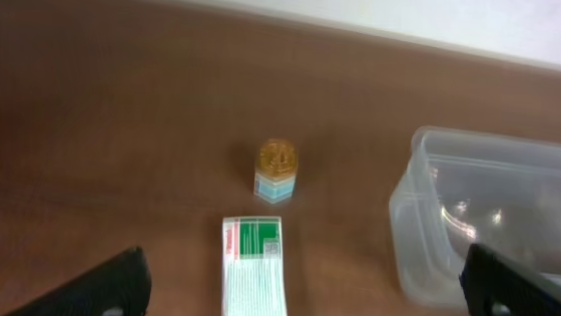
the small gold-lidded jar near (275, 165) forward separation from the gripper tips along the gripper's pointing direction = 8in
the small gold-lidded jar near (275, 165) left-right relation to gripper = Left
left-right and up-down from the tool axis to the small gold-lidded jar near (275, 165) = Left 1in, then down 3in
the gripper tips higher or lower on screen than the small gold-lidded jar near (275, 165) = Lower
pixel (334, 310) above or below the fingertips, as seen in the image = Below
